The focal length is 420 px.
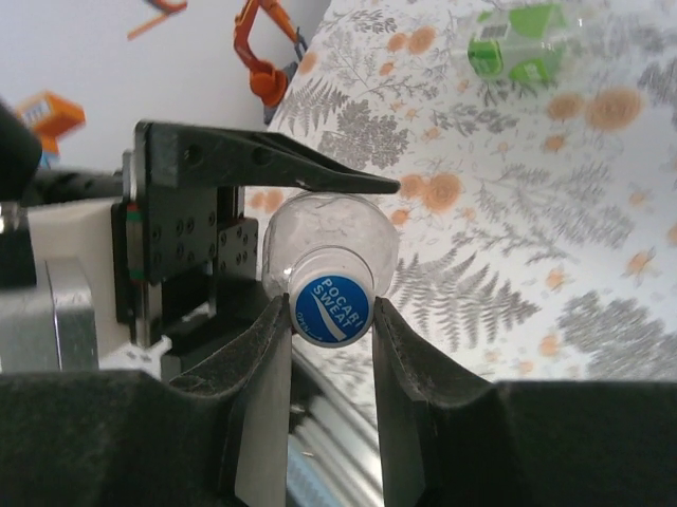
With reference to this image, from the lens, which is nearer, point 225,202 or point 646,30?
point 225,202

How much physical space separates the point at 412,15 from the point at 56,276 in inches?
22.81

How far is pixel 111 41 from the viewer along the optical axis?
56.9 centimetres

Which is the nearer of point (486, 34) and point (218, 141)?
point (218, 141)

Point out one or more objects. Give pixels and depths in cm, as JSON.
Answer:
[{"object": "blue-topped cap", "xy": [332, 307], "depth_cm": 13.4}]

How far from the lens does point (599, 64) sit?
388mm

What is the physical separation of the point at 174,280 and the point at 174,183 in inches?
2.25

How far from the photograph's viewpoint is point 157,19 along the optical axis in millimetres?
595

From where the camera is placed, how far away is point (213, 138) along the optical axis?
0.155 meters

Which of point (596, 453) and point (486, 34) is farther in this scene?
point (486, 34)

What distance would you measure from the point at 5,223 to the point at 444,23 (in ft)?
1.790

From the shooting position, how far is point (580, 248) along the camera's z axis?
36.0 centimetres

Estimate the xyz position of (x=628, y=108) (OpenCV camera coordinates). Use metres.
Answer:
(0.254, -0.127, 0.363)

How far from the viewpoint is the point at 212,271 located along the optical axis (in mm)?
208

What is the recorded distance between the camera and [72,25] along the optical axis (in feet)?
1.756

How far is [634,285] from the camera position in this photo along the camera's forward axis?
328mm

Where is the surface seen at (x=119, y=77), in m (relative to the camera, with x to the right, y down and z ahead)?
(-0.318, -0.251, 0.592)

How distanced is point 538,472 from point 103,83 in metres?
0.701
